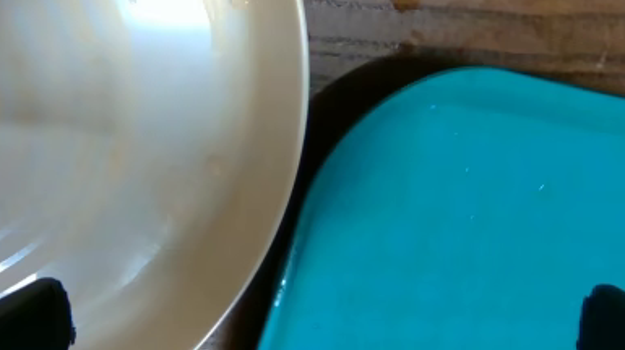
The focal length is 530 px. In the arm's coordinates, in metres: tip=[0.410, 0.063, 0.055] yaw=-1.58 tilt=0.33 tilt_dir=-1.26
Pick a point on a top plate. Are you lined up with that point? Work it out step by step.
Top plate: pixel (17, 72)
Where the gripper would land: (275, 210)
Offset right in the image ≈ -0.055 m
Offset up in the image ≈ 0.032 m
Image right, in the arm's axes = (cos(yaw), sin(yaw)) = (cos(-1.58), sin(-1.58)) = (-0.009, -1.000)
Image up, in the arm's axes = (-sin(yaw), cos(yaw)) = (1.000, -0.009)
Move = offset right × image right + offset up × image up = -0.055 × (-0.009, -1.000) + 0.032 × (1.000, -0.009) = (0.032, 0.055) m
Target = tip + move = (0.410, 0.063) + (0.032, 0.055) = (0.442, 0.118) m
Distance to move = √(0.032² + 0.055²) = 0.064 m
Lined up (within 0.02 m)? 0.064 ≥ 0.02, so no
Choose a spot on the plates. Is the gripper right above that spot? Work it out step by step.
Plates: pixel (169, 72)
Where the gripper would land: (275, 210)
Offset right in the image ≈ -0.020 m
Offset up in the image ≈ 0.031 m
Image right, in the arm's axes = (cos(yaw), sin(yaw)) = (cos(-1.58), sin(-1.58)) = (-0.009, -1.000)
Image up, in the arm's axes = (-sin(yaw), cos(yaw)) = (1.000, -0.009)
Move = offset right × image right + offset up × image up = -0.020 × (-0.009, -1.000) + 0.031 × (1.000, -0.009) = (0.031, 0.020) m
Target = tip + move = (0.410, 0.063) + (0.031, 0.020) = (0.441, 0.083) m
Distance to move = √(0.031² + 0.020²) = 0.037 m
Lined up (within 0.02 m)? 0.037 ≥ 0.02, so no
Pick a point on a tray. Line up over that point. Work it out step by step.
Tray: pixel (534, 251)
Where the gripper would land: (275, 210)
Offset right in the image ≈ 0.103 m
Offset up in the image ≈ -0.049 m
Image right, in the arm's axes = (cos(yaw), sin(yaw)) = (cos(-1.58), sin(-1.58)) = (-0.009, -1.000)
Image up, in the arm's axes = (-sin(yaw), cos(yaw)) = (1.000, -0.009)
Move = offset right × image right + offset up × image up = 0.103 × (-0.009, -1.000) + (-0.049) × (1.000, -0.009) = (-0.050, -0.103) m
Target = tip + move = (0.410, 0.063) + (-0.050, -0.103) = (0.360, -0.040) m
Distance to move = √((-0.050)² + (-0.103)²) = 0.114 m
Lined up before moving (within 0.02 m)? 0.114 ≥ 0.02, so no
